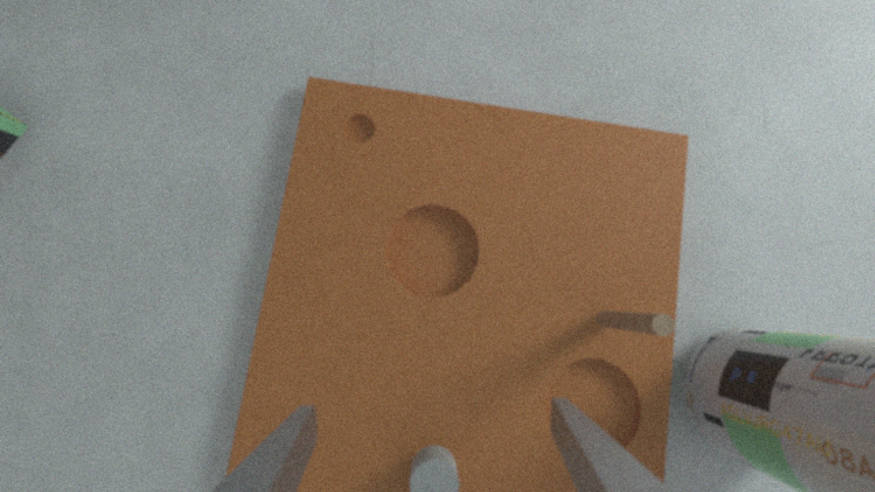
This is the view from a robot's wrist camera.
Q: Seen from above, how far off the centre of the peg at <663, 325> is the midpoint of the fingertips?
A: ~9 cm
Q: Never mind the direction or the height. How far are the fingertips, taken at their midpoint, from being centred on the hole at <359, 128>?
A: ~13 cm
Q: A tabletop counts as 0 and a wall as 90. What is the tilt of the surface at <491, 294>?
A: ~0 degrees
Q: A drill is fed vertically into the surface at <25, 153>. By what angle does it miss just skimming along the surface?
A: ~90 degrees
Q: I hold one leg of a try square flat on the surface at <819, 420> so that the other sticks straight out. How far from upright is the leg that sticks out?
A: ~90 degrees
